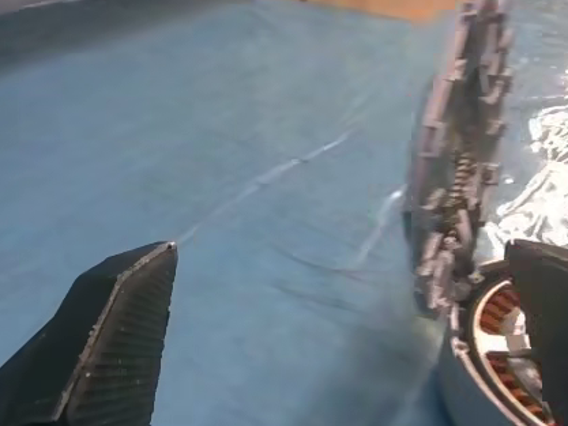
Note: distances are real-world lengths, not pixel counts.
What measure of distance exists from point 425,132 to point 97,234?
16.9cm

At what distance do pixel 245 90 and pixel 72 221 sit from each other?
0.188 metres

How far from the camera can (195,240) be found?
0.238 metres

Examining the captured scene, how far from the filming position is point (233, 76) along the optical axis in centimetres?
41.7

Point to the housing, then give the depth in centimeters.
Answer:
[500,423], 14.0 centimeters

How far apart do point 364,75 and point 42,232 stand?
0.285m

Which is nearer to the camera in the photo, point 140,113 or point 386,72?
point 140,113

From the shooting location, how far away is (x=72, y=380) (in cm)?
6.2

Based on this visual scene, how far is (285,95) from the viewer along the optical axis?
0.387 m

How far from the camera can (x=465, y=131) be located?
0.156 metres

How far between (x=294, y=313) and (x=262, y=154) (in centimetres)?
13.0

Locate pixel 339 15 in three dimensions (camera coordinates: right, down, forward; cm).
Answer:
(6.3, -22.0, 59.2)

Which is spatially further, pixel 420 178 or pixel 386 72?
pixel 386 72

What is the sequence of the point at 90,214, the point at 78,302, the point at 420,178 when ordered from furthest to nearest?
the point at 90,214 → the point at 420,178 → the point at 78,302

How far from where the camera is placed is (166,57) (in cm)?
45.3

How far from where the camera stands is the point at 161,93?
0.385 metres

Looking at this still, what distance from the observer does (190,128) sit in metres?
0.336

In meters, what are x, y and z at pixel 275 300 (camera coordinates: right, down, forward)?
(-0.003, 0.034, 0.208)
